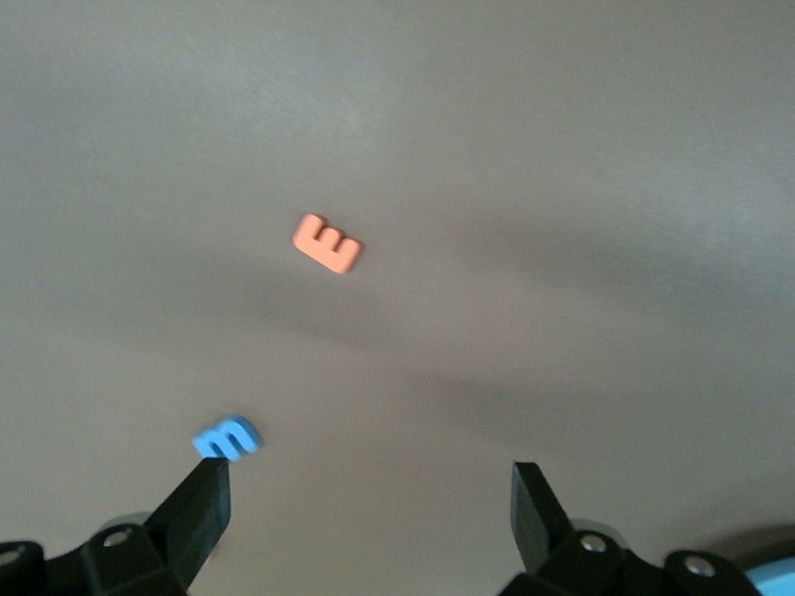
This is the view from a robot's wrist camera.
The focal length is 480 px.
Q: Distance of the orange letter from the gripper fingertips? Roughly is fine. Say it as you would aloud.
A: Five inches.
